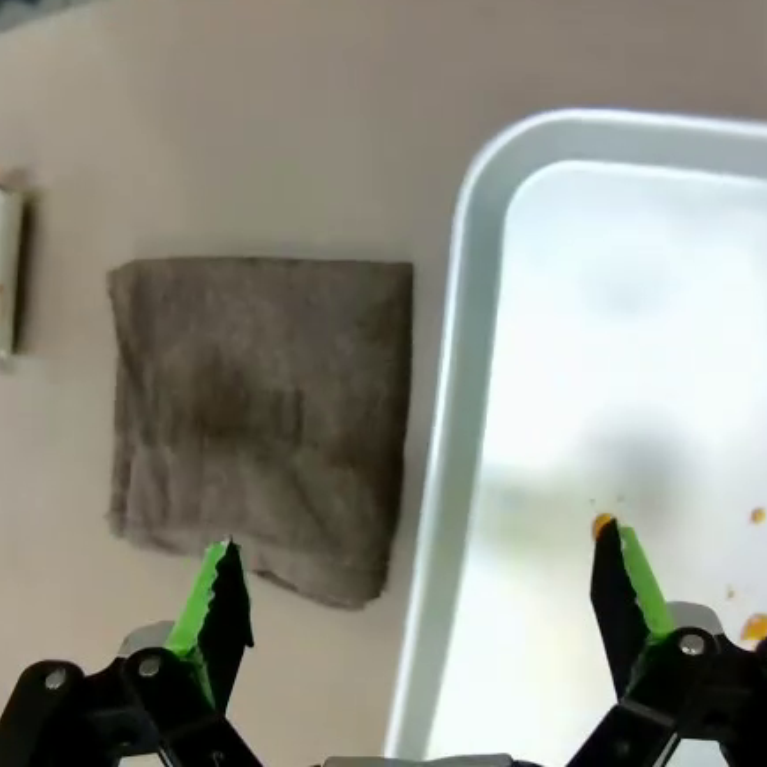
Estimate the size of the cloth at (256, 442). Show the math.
Physical size: about 14.9 cm
Edge pixels: (252, 567), (262, 259)
Apparent size = sqrt((262 - 252)^2 + (567 - 259)^2) = 308 px
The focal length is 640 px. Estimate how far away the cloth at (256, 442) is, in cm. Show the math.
Distance = focal length * physical size / apparent size = 640 * 14.9 / 308 = 31.0 cm
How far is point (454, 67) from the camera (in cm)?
27.1
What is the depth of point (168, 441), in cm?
32.8
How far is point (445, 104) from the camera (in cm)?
27.3
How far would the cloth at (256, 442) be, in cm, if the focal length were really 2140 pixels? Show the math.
Distance = focal length * physical size / apparent size = 2140 * 14.9 / 308 = 103.5 cm
